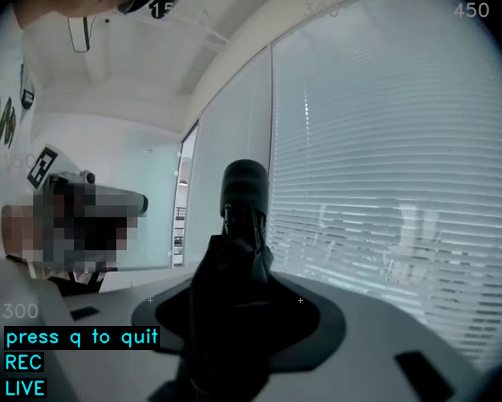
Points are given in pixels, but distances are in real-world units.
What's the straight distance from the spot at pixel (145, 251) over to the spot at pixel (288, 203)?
258.3 cm
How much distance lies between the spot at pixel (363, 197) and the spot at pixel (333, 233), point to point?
14.4 cm
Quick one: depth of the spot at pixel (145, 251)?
190.6 cm
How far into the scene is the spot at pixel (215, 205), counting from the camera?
99.9 cm
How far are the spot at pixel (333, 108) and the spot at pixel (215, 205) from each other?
90.7 cm
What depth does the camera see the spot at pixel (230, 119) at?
97.5 cm
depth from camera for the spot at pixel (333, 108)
41.1 cm
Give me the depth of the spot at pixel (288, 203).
53.6 cm
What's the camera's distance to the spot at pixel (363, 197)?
33.8 cm
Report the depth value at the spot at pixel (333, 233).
39.4 cm
